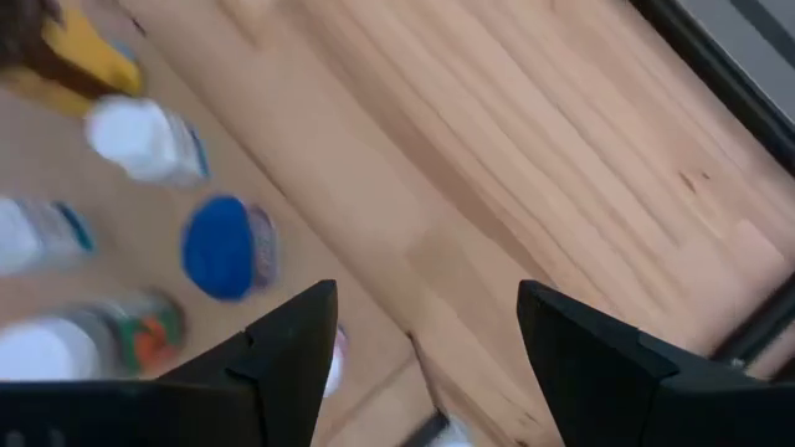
axial distance tip to the white-capped bottle at (142,137):
16.5 centimeters
the white-capped bottle at (142,137) in-plane TCP correction:
Left 17.3 centimeters, up 1.8 centimeters
the white cap at (20,241) z distance from camera:
26.7 centimeters
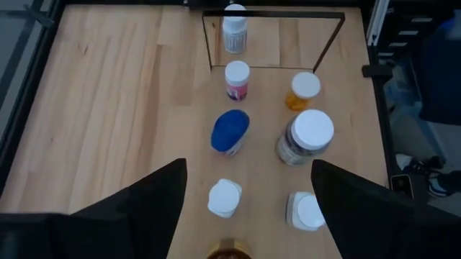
axial distance tip to the cap at (305,82):
28.1 centimeters
the cap at (305,82) in-plane TCP correction:
Right 10.5 centimeters, up 0.3 centimeters
the white-capped bottle at (225,195) z distance from camera:
30.5 centimeters
